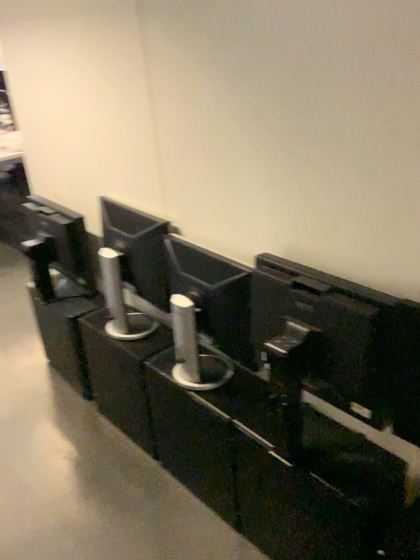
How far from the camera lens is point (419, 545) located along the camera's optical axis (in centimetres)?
126

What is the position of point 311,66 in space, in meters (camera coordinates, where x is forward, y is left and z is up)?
(1.29, -0.23, 0.49)

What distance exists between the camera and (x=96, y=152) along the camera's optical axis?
2.21 meters

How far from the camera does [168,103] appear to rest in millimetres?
1757

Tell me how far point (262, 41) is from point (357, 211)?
0.47m

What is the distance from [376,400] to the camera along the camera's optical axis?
4.50 ft

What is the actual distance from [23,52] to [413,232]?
1.92 m

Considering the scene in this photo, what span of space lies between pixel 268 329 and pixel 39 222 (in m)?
1.76

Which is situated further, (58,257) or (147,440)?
(58,257)

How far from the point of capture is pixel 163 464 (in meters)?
2.18

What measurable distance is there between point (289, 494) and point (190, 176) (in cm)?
98

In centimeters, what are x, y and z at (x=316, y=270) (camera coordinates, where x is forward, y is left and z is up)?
(148, -28, 2)

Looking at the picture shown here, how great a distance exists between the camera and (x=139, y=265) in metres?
2.04

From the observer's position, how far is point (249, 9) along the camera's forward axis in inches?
54.2

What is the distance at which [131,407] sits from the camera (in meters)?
2.24

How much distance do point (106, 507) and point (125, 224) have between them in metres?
1.00

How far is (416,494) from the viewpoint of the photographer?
1.41 meters

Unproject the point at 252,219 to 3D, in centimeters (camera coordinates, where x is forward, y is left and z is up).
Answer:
(164, -12, 17)

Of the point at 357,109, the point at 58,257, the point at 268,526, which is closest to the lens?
the point at 357,109

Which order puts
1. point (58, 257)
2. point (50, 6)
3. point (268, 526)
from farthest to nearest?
point (58, 257), point (50, 6), point (268, 526)

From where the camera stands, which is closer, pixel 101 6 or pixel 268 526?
pixel 268 526

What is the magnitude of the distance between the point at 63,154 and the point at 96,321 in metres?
0.72

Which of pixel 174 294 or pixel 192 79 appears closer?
pixel 192 79
